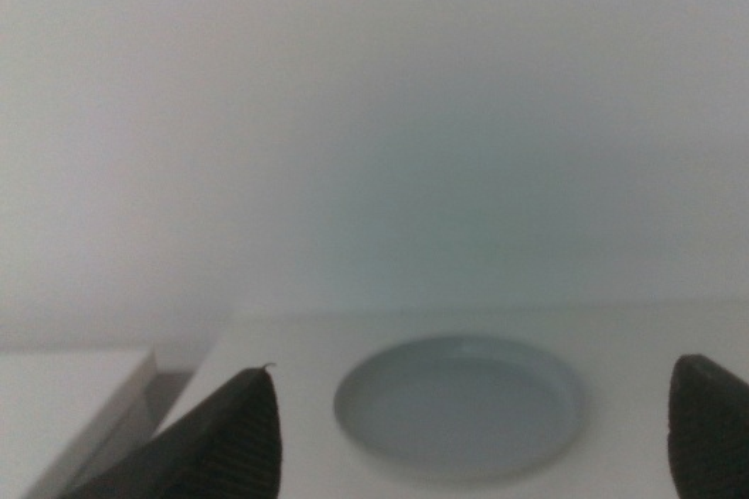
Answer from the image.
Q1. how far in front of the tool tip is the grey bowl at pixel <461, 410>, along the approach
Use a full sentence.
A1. The along-axis distance from the fingertips to the grey bowl at pixel <461, 410> works out to 300 mm.

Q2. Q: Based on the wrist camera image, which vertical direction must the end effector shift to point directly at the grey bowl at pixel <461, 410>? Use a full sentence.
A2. In the camera picture, the jaws need to travel toward the grey bowl at pixel <461, 410> by going down.

